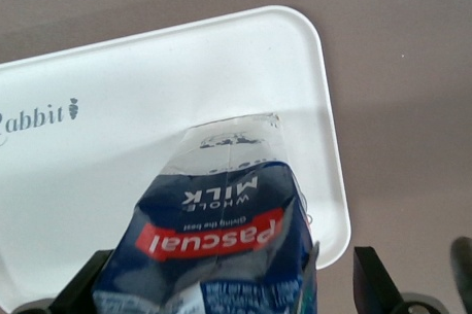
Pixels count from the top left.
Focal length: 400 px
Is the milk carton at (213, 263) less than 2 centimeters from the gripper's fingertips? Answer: Nope
